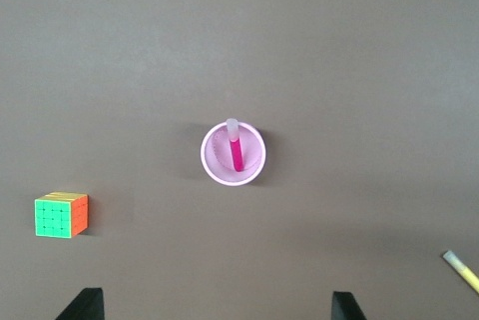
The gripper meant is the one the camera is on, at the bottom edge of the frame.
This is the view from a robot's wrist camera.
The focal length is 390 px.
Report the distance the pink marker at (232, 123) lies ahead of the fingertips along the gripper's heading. 38.4cm
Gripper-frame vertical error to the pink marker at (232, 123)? 9.1cm up
